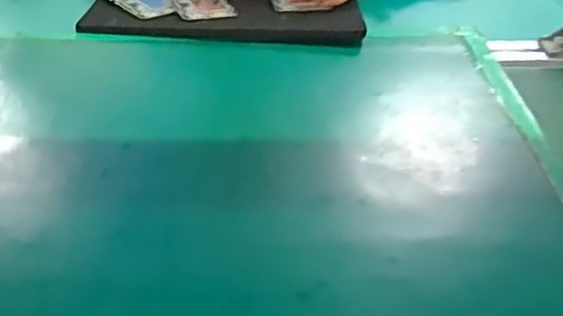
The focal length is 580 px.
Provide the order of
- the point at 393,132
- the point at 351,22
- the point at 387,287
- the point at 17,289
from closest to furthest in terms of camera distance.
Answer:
the point at 17,289, the point at 387,287, the point at 393,132, the point at 351,22

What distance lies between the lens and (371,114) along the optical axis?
24.52 inches

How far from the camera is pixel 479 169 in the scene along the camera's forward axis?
0.56m

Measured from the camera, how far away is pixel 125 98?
62.1cm

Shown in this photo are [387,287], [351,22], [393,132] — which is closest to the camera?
[387,287]

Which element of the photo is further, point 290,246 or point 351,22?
point 351,22

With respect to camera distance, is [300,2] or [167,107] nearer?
[167,107]

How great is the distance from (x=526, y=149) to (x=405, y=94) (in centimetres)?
12.2

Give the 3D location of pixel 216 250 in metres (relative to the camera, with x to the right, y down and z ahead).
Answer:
(-0.053, 0.075, 0.467)

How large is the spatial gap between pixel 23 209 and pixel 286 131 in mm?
267

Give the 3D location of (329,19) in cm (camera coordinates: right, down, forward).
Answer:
(4.9, -16.1, 74.0)

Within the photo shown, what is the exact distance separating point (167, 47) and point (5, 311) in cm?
38.4

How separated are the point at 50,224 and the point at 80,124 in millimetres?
157

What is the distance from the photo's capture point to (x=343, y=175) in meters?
0.55

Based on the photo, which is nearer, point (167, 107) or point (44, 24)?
point (167, 107)

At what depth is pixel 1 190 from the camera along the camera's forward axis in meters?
0.49

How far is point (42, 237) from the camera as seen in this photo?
451mm

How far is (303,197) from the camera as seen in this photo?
0.52 metres

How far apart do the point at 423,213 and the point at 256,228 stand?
0.14m

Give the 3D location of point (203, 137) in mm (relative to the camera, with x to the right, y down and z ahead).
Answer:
(-79, -20, 581)

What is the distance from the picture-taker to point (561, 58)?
730 mm

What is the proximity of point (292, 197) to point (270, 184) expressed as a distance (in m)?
0.02

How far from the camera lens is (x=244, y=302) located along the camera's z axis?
0.43 meters
